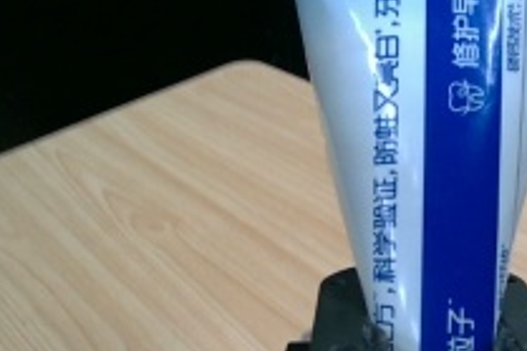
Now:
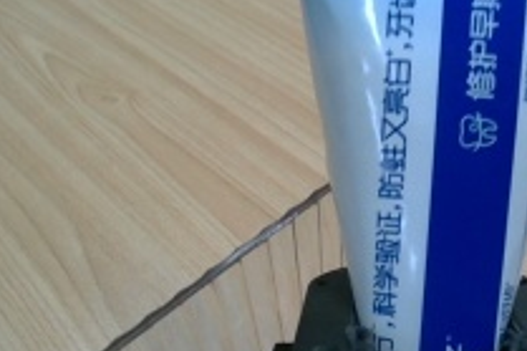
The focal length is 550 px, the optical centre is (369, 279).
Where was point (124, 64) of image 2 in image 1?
[170, 195]
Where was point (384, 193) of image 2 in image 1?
moved
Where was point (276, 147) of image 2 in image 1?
[301, 263]
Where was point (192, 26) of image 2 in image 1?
[229, 157]
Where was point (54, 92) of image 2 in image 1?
[111, 223]
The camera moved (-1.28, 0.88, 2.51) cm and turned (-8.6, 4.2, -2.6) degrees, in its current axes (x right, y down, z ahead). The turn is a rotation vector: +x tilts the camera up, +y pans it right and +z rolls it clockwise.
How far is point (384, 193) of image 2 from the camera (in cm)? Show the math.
Same point in image 1: it moved, so can't triangulate
Depth by eye ≈ 7.6 cm
